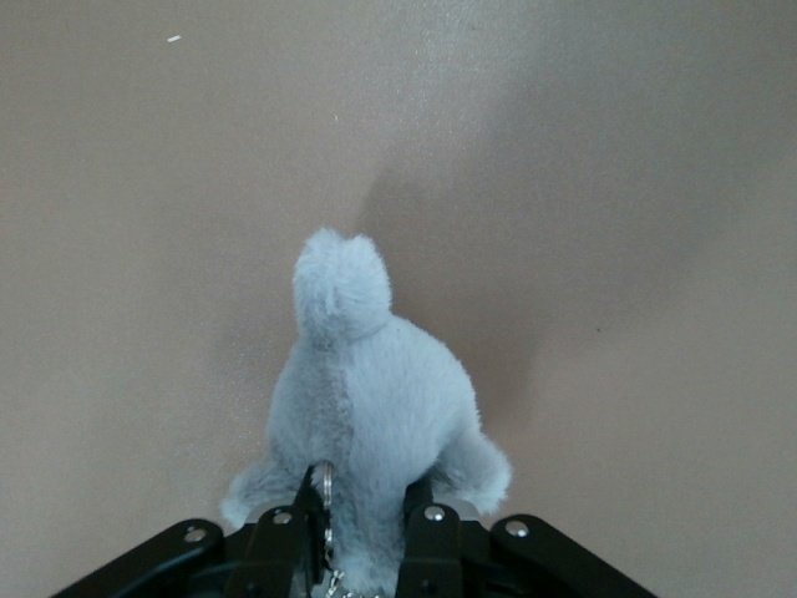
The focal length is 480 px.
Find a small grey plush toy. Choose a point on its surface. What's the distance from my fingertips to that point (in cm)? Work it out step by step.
Where the fingertips would meet: pixel (369, 476), depth: about 16.4 cm
Small grey plush toy: pixel (375, 399), depth: about 12.9 cm
Forward = object depth - fingertip depth = 12.9 - 16.4 = -3.5 cm
Right of the fingertips: about 0.4 cm
Down from the fingertips: about -3.3 cm
Straight-line distance = sqrt(forward^2 + right^2 + down^2) = sqrt((-3.5)^2 + 0.4^2 + (-3.3)^2) = 4.8 cm
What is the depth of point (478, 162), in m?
0.18
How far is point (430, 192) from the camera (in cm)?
18.3
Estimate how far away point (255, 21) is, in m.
0.17
